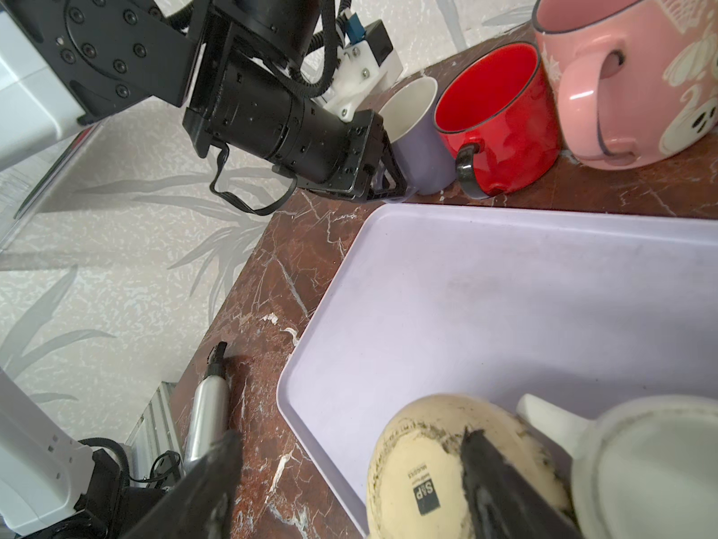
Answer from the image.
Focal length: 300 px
Q: As pictured, are the gripper fingers to the right or the left of the lavender mug near x=418, y=139?
A: Left.
Q: which way from the red mug near x=495, y=117 is the gripper in the image, left or right?
A: Left.
Q: Based on this camera view, which vertical direction (down or up) decreases the gripper's distance from the red mug near x=495, y=117?
A: Up.
